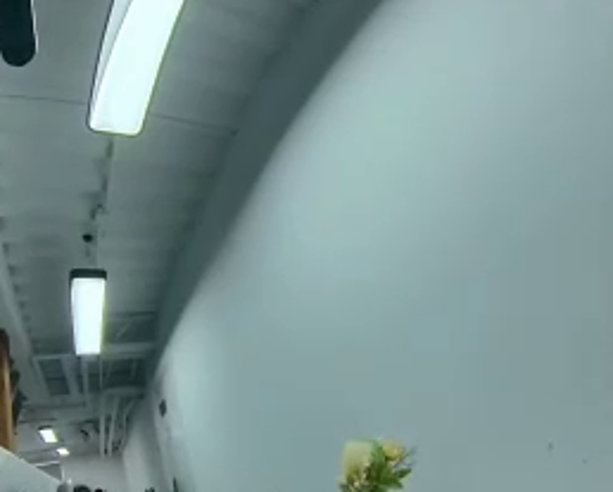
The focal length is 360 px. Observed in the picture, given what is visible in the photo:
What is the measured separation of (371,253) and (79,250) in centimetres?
202.8

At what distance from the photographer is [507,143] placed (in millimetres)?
651

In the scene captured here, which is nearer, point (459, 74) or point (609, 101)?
point (609, 101)

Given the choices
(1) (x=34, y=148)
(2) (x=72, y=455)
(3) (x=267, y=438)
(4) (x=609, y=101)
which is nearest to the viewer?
(4) (x=609, y=101)

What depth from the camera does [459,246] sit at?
71.0 centimetres

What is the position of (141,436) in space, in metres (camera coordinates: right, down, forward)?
(-1.858, 1.950, 3.345)

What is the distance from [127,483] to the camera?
10.597 ft

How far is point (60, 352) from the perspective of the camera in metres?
2.848

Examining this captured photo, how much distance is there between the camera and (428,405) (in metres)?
0.703

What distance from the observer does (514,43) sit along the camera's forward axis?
657 mm

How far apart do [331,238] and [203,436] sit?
1632 millimetres

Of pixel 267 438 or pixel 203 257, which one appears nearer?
pixel 267 438

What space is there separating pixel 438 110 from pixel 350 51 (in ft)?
1.488

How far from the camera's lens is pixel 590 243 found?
1.620 ft

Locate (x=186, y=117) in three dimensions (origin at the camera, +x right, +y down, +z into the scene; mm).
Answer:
(-543, -601, 1663)

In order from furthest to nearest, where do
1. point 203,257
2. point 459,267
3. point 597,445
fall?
point 203,257 → point 459,267 → point 597,445

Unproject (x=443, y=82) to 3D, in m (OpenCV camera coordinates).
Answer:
(0.300, -0.388, 0.800)

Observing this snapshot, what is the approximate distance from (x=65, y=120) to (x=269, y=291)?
3.877ft

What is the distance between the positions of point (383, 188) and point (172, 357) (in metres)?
2.281

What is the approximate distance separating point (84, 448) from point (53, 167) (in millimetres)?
3411

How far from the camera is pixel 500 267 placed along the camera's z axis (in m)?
0.626

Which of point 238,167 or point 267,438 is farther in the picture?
point 238,167

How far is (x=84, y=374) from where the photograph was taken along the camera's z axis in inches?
122.48
